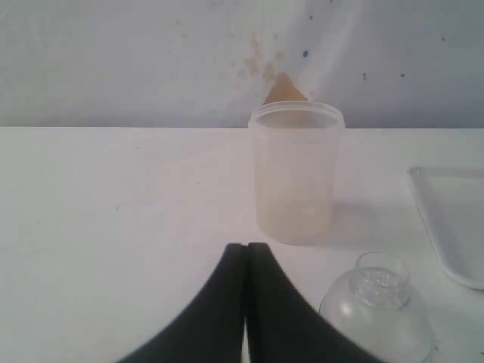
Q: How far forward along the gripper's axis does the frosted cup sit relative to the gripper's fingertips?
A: 23.4cm more.
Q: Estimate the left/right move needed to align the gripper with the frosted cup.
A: 5.1cm to the right, more or less.
